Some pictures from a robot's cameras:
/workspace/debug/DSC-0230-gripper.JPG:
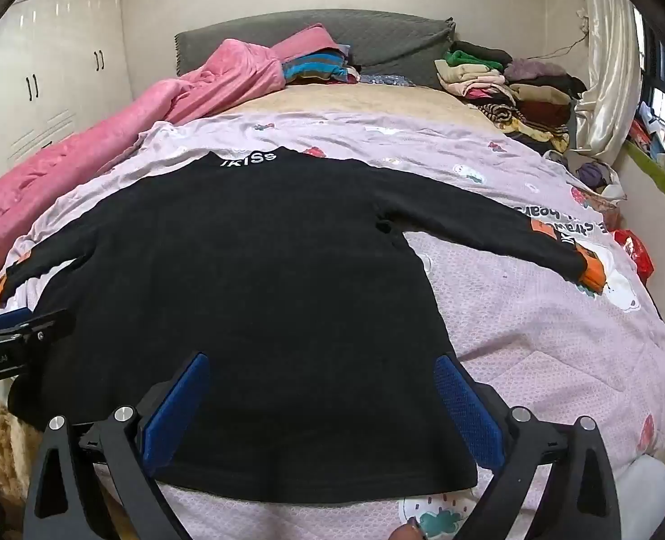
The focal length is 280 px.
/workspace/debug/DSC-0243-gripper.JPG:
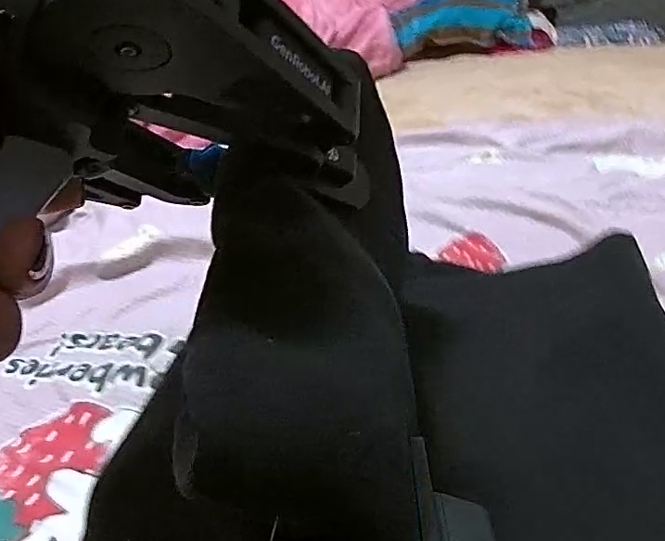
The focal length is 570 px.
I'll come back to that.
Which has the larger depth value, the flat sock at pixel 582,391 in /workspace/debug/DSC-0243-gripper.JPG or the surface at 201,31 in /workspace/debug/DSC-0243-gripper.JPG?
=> The flat sock at pixel 582,391 in /workspace/debug/DSC-0243-gripper.JPG
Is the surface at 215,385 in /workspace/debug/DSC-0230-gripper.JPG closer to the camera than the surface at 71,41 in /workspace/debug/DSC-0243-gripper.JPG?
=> Nope
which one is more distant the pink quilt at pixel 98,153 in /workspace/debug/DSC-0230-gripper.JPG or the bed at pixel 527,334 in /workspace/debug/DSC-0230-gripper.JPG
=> The pink quilt
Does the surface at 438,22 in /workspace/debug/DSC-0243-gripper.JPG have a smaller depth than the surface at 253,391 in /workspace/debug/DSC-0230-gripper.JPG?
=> Nope
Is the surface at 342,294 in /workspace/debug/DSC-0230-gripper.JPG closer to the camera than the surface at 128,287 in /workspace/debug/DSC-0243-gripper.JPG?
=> Yep
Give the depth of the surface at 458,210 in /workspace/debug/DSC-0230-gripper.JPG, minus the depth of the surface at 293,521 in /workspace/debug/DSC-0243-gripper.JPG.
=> 238 mm
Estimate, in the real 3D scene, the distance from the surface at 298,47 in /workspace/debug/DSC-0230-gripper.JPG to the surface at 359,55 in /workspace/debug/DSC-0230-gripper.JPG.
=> 461 mm
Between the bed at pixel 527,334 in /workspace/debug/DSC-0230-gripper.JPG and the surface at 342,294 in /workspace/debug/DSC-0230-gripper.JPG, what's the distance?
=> 164 mm
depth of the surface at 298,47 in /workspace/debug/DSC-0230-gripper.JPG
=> 1343 mm
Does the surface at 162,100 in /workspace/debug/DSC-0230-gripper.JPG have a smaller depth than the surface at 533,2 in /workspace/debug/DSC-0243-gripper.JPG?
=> Yep
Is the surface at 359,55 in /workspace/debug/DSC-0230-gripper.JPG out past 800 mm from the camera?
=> Yep
